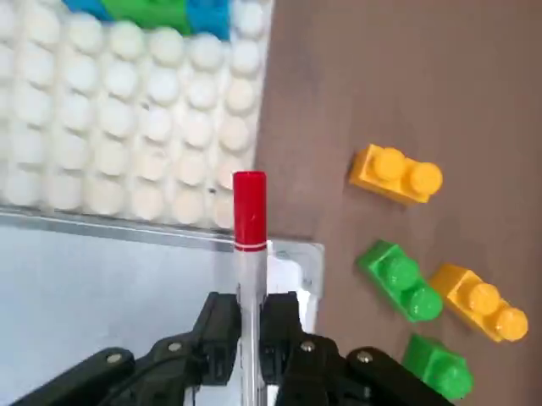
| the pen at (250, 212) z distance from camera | 13.4 cm |
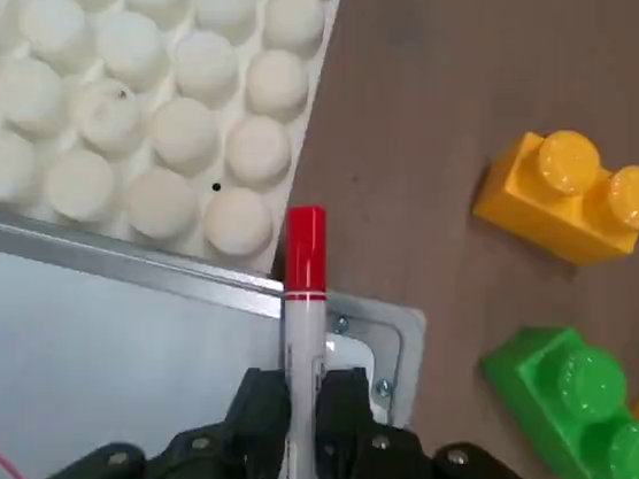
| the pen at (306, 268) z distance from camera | 14.2 cm |
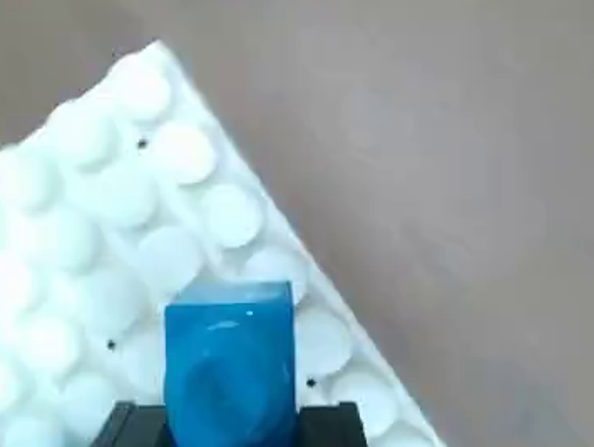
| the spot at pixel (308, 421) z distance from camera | 13.6 cm |
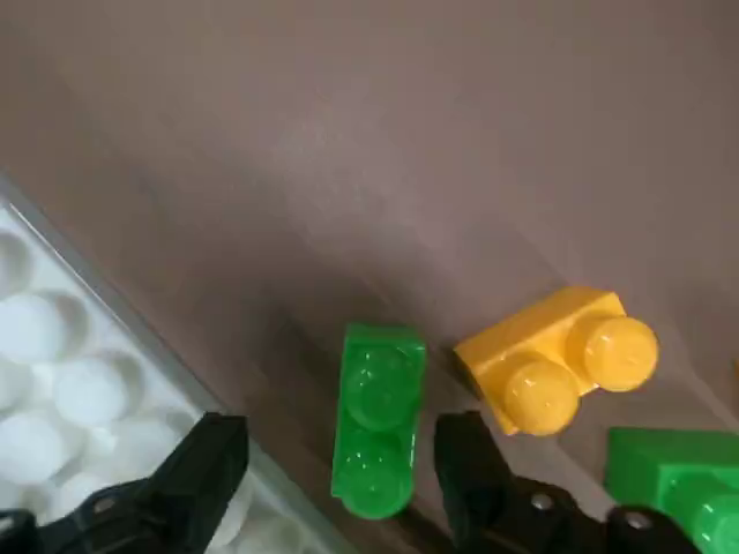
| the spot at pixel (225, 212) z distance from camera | 19.6 cm |
